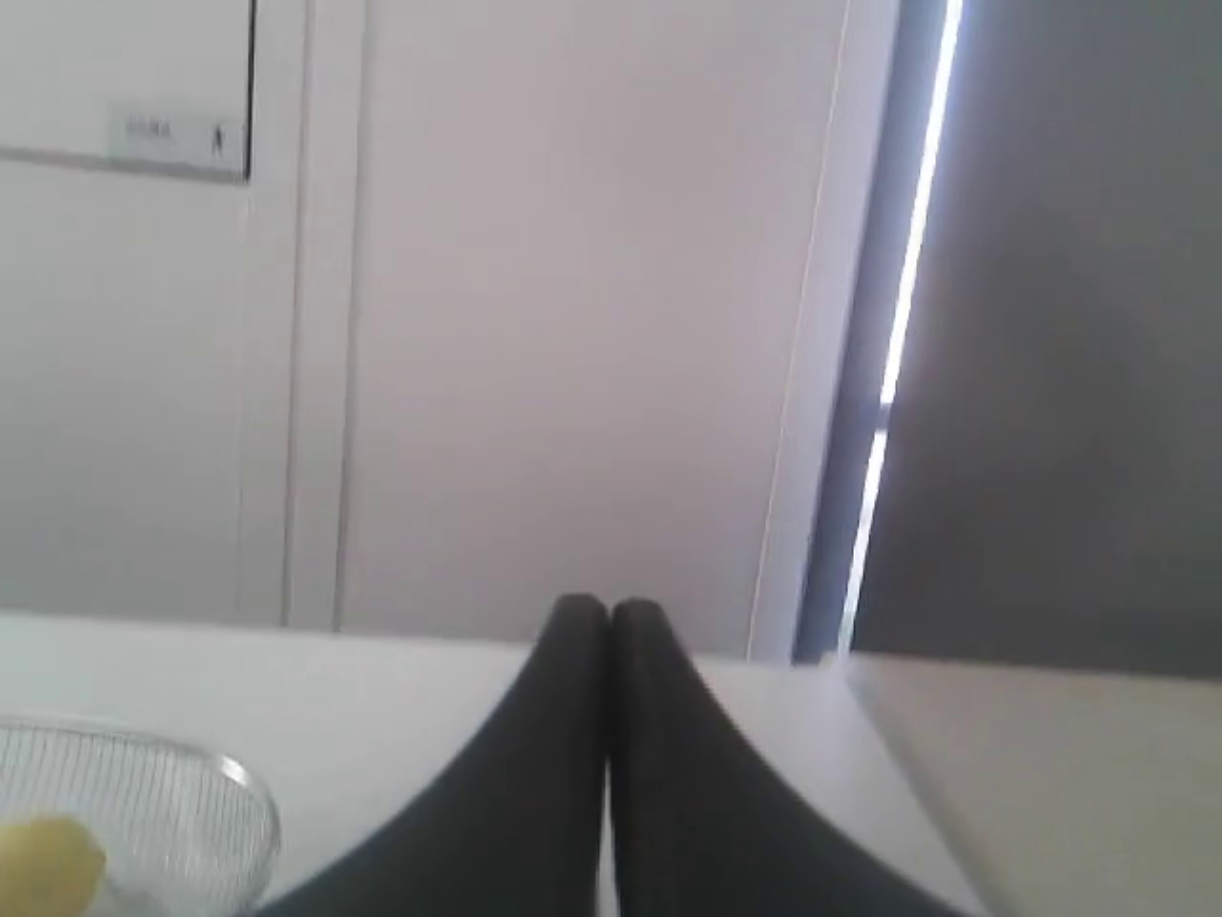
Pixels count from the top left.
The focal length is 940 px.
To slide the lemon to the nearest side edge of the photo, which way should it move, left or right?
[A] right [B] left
B
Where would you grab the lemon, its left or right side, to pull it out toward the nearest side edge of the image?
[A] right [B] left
B
